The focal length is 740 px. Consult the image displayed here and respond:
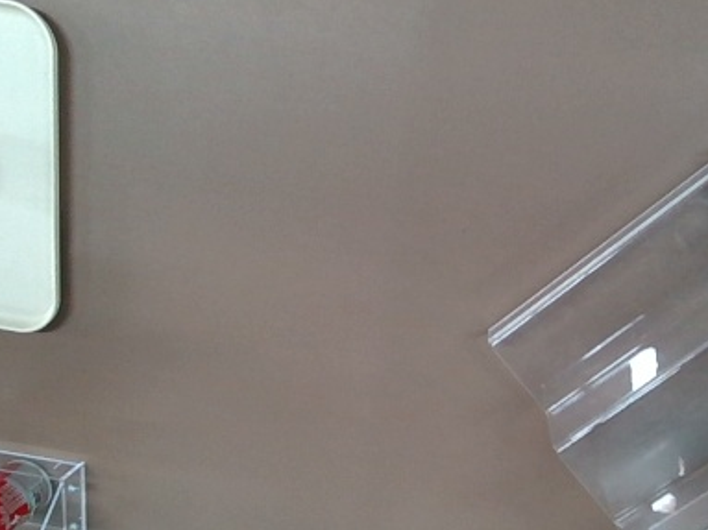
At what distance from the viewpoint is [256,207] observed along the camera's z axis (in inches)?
23.80

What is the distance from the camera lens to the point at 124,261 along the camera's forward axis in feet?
2.102

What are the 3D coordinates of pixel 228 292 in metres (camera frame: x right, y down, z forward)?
(-0.103, 0.024, 0.627)

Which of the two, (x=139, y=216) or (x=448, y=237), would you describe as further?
(x=139, y=216)

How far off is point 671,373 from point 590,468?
0.350 feet

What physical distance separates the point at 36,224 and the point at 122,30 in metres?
0.175

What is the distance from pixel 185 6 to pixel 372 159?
0.173 m

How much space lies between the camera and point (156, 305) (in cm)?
64.5

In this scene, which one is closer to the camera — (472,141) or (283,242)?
(472,141)

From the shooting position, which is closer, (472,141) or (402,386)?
(472,141)

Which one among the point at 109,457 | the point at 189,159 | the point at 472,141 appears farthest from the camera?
the point at 109,457

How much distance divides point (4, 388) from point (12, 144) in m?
0.217

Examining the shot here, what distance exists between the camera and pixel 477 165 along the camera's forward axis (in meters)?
0.561

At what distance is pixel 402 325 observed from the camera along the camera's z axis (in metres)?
0.603

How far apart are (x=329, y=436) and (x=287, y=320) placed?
0.363ft

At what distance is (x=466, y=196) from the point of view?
0.568m

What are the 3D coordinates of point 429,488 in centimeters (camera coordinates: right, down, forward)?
(6.6, 19.8, 63.4)

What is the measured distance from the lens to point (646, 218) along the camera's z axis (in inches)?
21.31

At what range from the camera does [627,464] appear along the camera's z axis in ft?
1.915

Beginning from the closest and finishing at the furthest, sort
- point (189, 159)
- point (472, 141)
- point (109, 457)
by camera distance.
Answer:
point (472, 141) < point (189, 159) < point (109, 457)

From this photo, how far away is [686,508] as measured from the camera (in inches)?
22.22

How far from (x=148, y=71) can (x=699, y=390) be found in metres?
0.501

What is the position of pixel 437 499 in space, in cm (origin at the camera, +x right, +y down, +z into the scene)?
(7.3, 20.9, 63.5)
